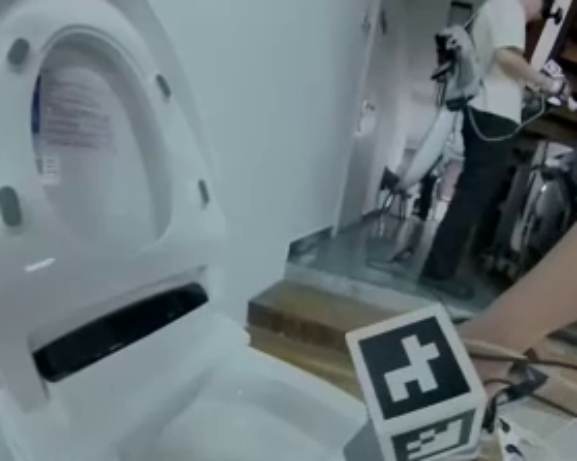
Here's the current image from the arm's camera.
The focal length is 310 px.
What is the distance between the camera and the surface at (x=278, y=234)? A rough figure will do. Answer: 1.5 m.
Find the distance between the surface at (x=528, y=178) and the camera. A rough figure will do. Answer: 2.1 m.
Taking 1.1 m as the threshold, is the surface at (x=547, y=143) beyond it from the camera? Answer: Yes.
